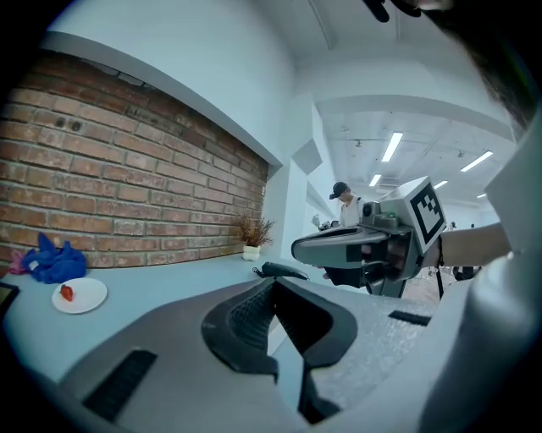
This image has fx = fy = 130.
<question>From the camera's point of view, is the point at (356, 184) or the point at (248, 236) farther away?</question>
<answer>I think the point at (356, 184).</answer>
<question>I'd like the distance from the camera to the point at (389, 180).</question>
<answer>It's 3.294 m away.</answer>
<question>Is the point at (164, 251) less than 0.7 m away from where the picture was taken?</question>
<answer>yes</answer>
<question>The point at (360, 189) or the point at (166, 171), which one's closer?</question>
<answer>That's the point at (166, 171).</answer>
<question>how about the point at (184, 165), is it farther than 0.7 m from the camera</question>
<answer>no</answer>
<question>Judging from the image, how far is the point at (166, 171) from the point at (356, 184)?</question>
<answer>Roughly 5.446 m.</answer>
